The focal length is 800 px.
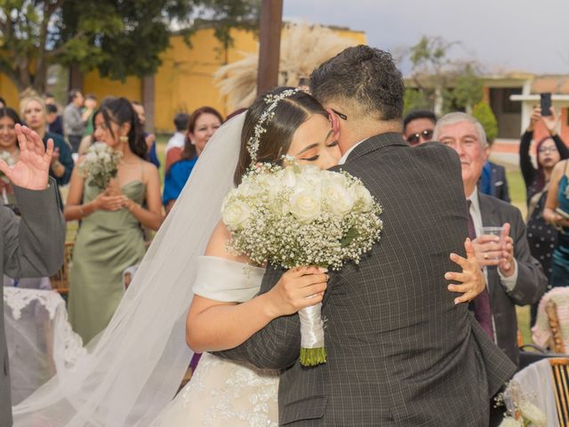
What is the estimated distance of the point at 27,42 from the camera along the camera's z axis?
33.8m

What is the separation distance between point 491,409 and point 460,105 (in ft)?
92.1

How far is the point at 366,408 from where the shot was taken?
94.9 inches

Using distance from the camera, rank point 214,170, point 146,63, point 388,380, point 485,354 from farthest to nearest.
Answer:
1. point 146,63
2. point 214,170
3. point 485,354
4. point 388,380

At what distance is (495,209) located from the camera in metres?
4.09

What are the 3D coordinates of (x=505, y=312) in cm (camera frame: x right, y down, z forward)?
(111, 50, 398)

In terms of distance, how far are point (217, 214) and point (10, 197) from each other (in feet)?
12.1

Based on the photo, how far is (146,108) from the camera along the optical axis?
41281mm

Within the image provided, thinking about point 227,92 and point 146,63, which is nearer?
point 227,92

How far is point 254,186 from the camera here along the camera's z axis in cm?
239

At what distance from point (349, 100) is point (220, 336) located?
0.87m

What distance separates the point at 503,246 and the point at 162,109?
4038cm

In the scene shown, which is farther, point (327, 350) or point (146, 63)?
point (146, 63)

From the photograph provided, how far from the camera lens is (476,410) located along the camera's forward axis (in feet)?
8.74

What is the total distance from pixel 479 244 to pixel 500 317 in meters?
0.72

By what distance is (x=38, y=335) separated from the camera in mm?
5758

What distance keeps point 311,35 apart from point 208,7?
33.5 meters

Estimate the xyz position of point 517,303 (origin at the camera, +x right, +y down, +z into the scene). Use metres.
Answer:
(1.17, 0.45, 4.00)

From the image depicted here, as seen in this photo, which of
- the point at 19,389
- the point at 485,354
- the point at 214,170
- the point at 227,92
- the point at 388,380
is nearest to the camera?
the point at 388,380

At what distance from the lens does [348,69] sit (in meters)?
2.62

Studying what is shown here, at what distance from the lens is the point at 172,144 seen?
10.9 meters

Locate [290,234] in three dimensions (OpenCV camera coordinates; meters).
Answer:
(0.02, 0.06, 2.25)
